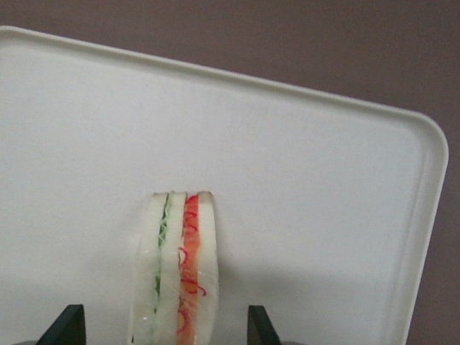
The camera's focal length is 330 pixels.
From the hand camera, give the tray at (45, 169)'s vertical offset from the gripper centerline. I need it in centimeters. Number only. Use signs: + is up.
+6.5

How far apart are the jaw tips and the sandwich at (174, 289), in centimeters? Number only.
3.4

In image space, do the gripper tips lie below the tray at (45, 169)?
yes

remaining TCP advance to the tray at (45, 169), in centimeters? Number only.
10.9

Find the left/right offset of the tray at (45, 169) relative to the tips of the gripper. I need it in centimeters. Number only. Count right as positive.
-10.3

